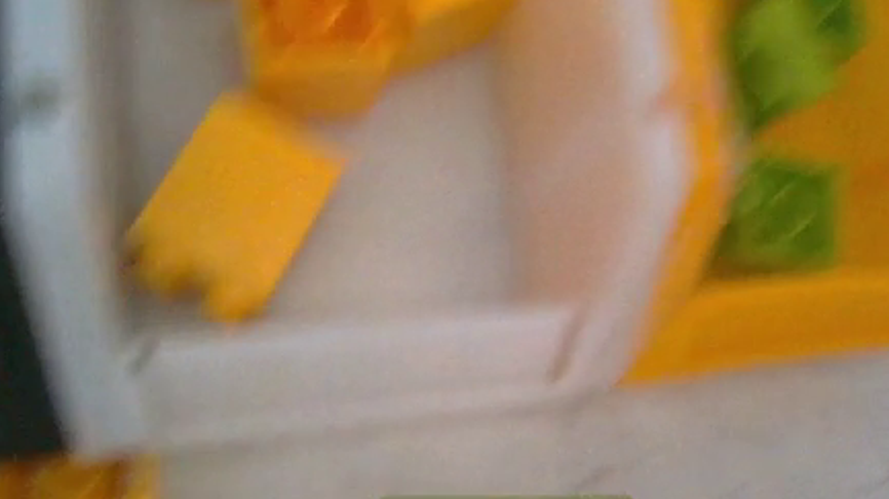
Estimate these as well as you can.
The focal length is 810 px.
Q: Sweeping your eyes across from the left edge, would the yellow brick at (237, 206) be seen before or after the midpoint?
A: Before.
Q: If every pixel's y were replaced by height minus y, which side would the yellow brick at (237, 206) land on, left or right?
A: Left.
